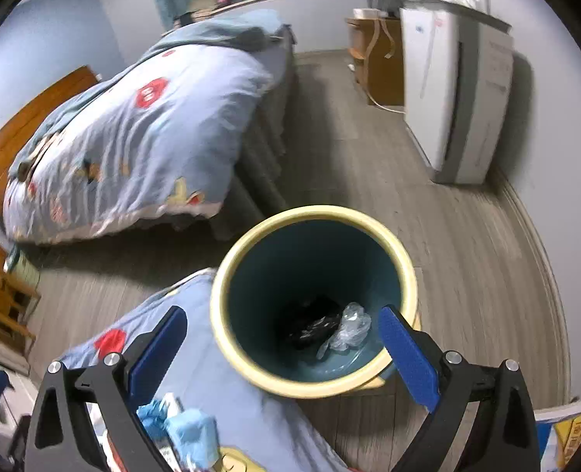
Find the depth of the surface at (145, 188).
Around 36.1 centimeters.
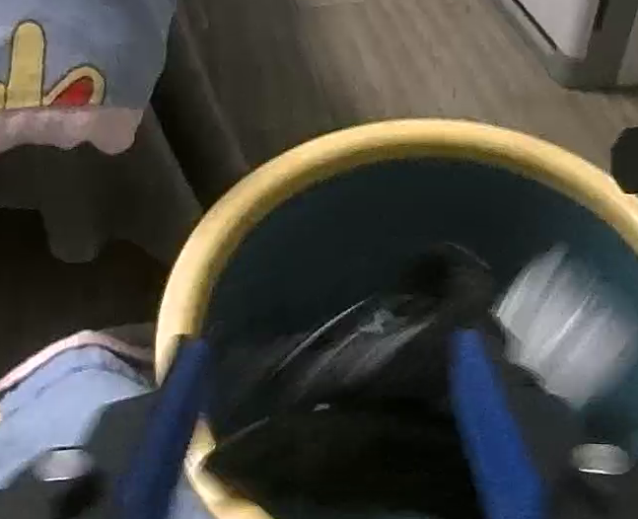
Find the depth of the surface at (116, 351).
Around 30.2 centimeters.
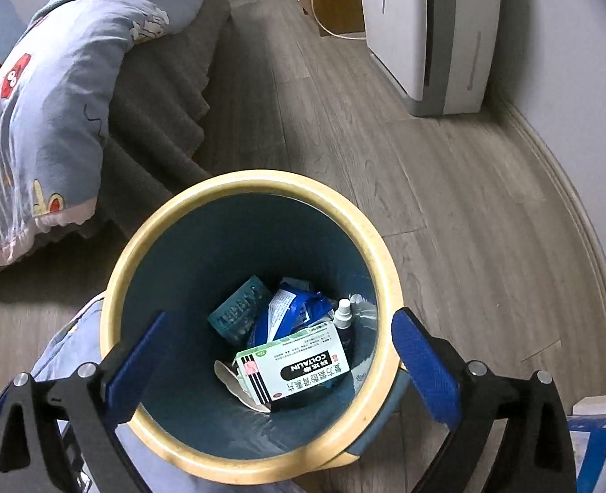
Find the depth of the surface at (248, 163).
Around 62.7 centimeters.
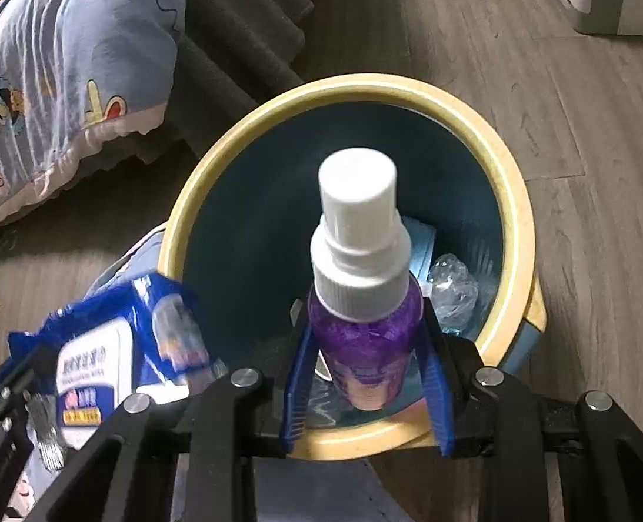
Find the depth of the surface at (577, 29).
Around 44.6 centimeters.
